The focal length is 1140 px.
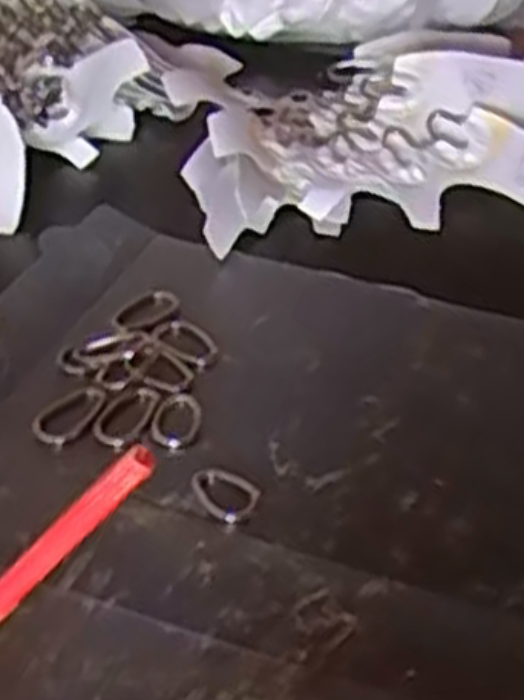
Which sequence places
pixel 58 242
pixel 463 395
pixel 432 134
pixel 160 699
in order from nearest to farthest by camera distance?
1. pixel 160 699
2. pixel 463 395
3. pixel 58 242
4. pixel 432 134

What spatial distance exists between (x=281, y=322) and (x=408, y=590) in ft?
0.525

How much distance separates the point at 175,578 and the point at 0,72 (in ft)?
1.094

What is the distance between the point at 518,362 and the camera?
1.611 ft

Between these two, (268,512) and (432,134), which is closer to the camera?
(268,512)

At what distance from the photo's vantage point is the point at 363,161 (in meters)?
0.597

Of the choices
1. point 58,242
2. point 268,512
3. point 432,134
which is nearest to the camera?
point 268,512

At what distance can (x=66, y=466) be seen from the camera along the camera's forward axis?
0.448 metres

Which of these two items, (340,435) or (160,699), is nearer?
(160,699)

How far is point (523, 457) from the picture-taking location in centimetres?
44.0

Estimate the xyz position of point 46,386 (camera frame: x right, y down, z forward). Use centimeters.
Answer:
(-8.9, 1.5, 48.4)

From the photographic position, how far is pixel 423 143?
0.608 m

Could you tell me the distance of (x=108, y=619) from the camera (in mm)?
388

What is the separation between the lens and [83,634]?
1.257 ft

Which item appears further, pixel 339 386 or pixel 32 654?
pixel 339 386

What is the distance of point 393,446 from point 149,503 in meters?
0.097

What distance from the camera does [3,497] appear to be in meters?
0.439

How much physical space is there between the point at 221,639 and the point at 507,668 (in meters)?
0.094

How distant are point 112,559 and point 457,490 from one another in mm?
129

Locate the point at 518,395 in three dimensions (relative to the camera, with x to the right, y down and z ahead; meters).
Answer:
(0.107, 0.019, 0.470)

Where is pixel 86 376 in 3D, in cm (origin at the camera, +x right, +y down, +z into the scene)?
(-7.4, 1.1, 48.9)

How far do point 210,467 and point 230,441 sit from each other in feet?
0.060

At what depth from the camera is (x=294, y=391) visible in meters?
0.477
